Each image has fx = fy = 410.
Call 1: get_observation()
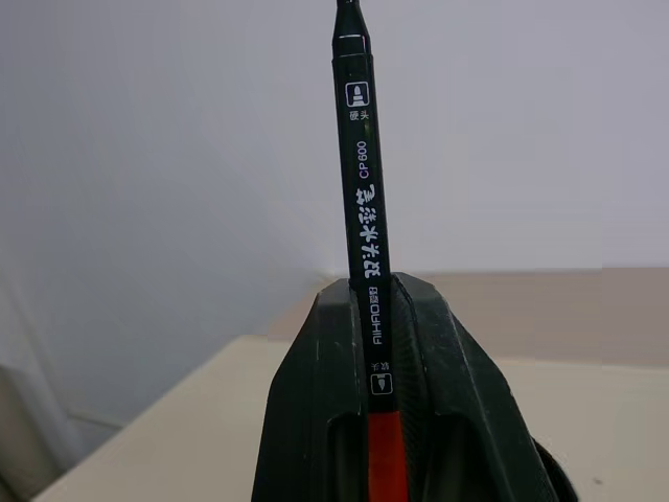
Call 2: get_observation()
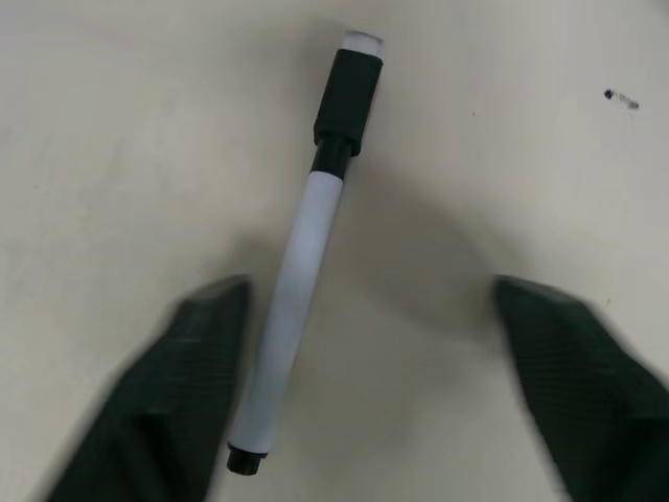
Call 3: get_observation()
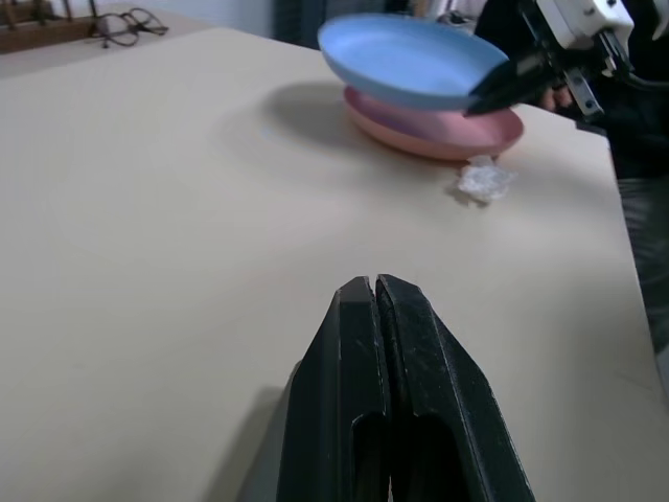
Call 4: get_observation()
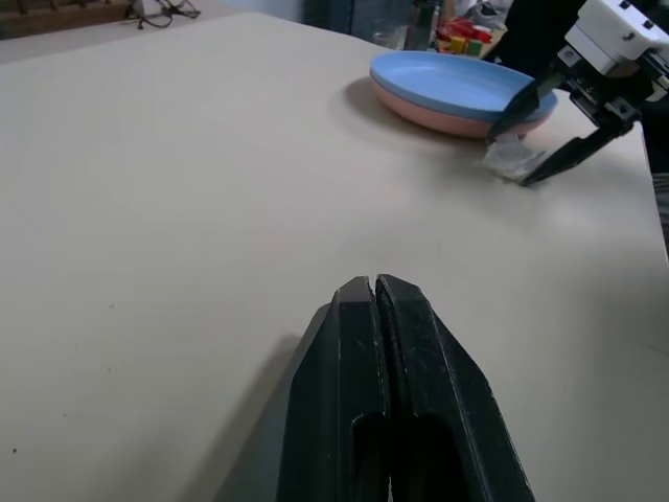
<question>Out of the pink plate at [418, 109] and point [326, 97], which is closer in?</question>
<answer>pink plate at [418, 109]</answer>
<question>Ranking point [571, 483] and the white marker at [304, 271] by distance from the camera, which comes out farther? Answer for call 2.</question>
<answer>white marker at [304, 271]</answer>
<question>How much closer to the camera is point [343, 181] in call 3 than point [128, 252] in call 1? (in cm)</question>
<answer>48</answer>
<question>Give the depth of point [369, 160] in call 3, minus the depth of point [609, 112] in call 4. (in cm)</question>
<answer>8</answer>
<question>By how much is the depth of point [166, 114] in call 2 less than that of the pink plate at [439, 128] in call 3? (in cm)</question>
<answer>30</answer>
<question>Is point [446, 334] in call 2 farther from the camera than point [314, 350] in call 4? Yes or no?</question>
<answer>Yes</answer>
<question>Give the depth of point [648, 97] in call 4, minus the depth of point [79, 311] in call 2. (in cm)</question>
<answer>16</answer>
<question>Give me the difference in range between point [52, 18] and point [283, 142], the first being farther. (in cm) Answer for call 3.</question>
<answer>19</answer>
